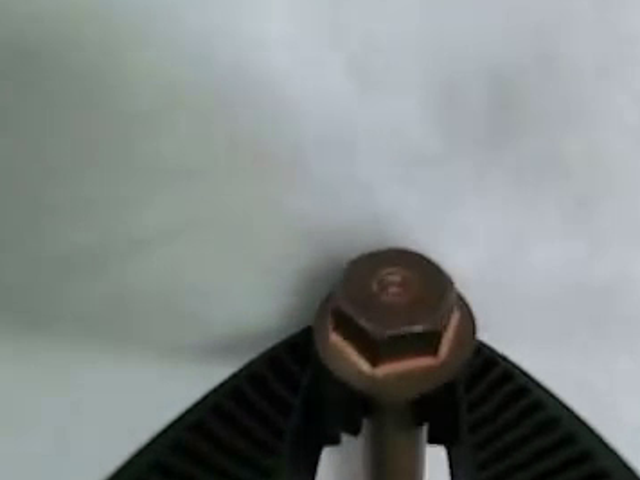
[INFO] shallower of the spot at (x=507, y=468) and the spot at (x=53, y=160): The spot at (x=507, y=468).
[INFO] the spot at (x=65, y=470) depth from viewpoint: 0.157 metres.
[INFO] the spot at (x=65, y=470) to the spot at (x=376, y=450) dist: 0.064 metres.
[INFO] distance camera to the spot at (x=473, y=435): 0.102 metres.
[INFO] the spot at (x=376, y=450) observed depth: 0.125 metres.
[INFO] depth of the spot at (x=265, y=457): 0.102 metres.
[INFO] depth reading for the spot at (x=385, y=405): 0.116 metres.
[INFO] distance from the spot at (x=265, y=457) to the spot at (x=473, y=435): 0.026 metres.
